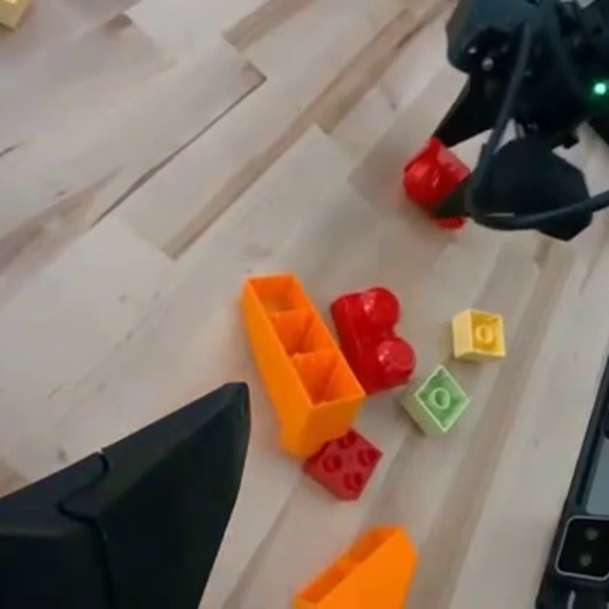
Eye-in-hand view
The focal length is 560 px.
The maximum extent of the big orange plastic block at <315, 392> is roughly 9.9 cm.
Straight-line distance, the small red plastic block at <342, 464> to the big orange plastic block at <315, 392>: 4.8 cm.
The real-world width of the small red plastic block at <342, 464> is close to 3.1 cm.
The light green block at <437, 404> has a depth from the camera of 35.0 cm.
